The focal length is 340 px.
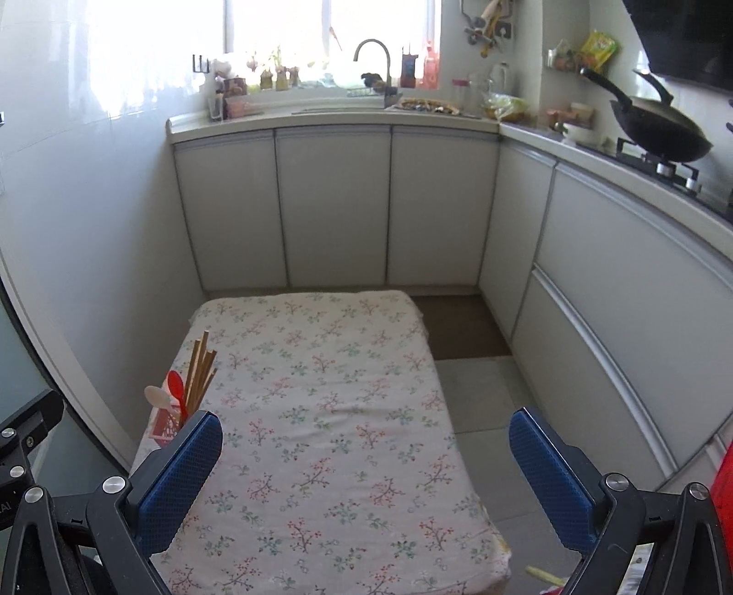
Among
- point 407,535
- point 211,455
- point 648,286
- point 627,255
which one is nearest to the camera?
point 211,455

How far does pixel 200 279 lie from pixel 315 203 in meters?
0.58

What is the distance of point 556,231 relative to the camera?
0.78 m

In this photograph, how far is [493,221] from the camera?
1182mm

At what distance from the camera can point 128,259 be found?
31.09 inches

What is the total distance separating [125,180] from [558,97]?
1.64m

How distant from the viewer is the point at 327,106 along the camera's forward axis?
134.7 cm

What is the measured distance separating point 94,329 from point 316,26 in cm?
158.7

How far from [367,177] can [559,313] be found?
74.5cm

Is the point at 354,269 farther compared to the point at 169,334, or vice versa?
the point at 354,269

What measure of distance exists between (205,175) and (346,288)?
697 mm

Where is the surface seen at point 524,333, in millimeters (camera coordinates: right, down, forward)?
(485, 76, 986)

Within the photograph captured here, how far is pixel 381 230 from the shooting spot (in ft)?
4.00

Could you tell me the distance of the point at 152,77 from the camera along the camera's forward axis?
74.0 cm

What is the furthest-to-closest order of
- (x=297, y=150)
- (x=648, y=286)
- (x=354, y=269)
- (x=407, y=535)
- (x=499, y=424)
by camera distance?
(x=354, y=269) → (x=297, y=150) → (x=499, y=424) → (x=648, y=286) → (x=407, y=535)

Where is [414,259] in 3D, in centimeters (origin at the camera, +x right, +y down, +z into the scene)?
(17.7, -19.1, 129.9)

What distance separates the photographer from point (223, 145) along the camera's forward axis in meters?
0.99

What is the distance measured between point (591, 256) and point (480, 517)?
58.5 cm

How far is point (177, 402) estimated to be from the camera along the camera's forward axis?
48.4 centimetres

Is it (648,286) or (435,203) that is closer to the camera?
(648,286)

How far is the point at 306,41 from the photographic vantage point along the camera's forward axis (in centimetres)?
125.8

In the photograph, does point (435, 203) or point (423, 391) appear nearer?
point (423, 391)

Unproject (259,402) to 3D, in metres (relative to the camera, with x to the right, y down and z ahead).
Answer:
(-0.208, 0.177, 0.618)
